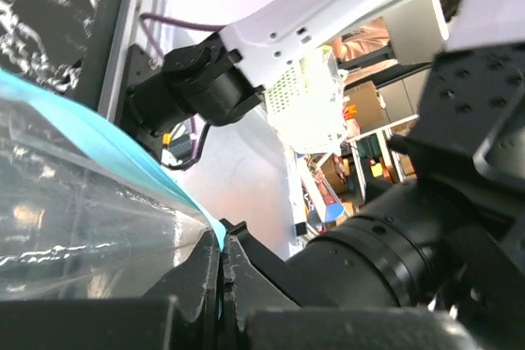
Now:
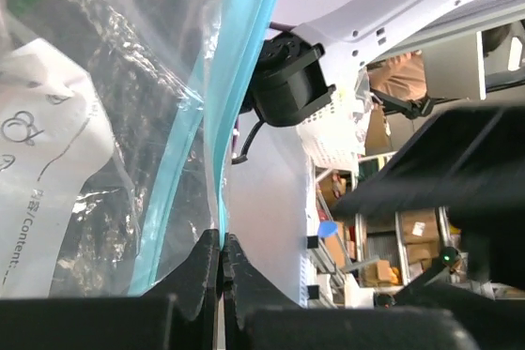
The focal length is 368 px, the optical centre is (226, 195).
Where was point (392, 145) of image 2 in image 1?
[389, 117]
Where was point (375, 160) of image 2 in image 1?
[373, 135]
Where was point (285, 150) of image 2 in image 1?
[258, 143]
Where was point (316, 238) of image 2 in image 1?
[303, 225]
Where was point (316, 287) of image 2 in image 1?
hidden
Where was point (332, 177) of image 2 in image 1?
[334, 160]
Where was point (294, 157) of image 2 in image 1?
[269, 148]
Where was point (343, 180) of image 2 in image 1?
[345, 161]
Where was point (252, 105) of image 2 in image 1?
[193, 109]
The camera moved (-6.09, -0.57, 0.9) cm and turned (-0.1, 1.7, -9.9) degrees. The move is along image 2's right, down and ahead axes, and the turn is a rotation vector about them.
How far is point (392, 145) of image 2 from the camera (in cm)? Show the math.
Match in image 1: (389, 117)
Lens distortion: small
With the camera's turn undone = (389, 117) rotated by (0.1, -1.7, 9.9) degrees = (387, 145)
Disparity in x = 387 - 392 = -5 px, too small to triangulate
Depth ≈ 429.5 cm
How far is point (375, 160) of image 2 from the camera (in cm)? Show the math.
Match in image 1: (373, 135)
Lens distortion: small
With the camera's turn undone = (373, 135) rotated by (0.1, -1.7, 9.9) degrees = (369, 160)
Disparity in x = 369 - 375 = -6 px, too small to triangulate
Depth ≈ 429.2 cm
